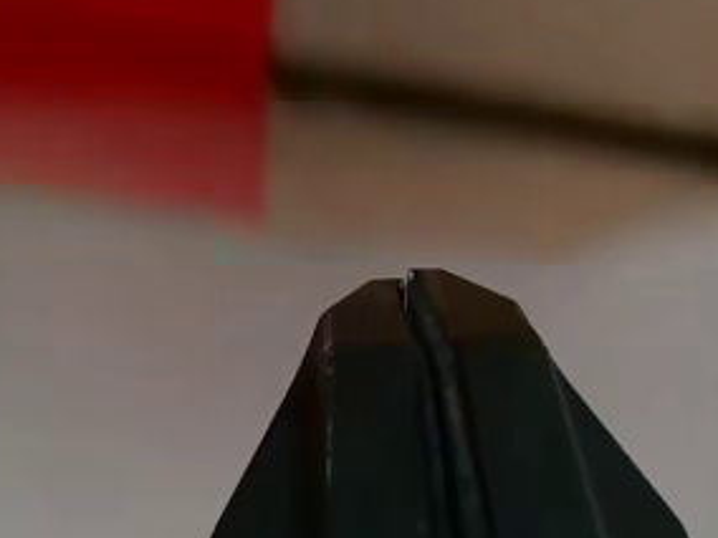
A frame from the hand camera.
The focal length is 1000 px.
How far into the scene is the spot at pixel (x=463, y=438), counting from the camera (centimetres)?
6.6 centimetres
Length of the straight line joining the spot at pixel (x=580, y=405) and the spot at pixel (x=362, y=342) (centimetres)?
1.6 centimetres
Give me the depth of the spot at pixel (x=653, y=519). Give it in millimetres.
64 millimetres
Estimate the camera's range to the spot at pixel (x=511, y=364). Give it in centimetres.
7.0 centimetres
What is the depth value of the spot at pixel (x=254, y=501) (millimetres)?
65 millimetres
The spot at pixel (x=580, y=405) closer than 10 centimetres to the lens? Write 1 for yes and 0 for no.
1
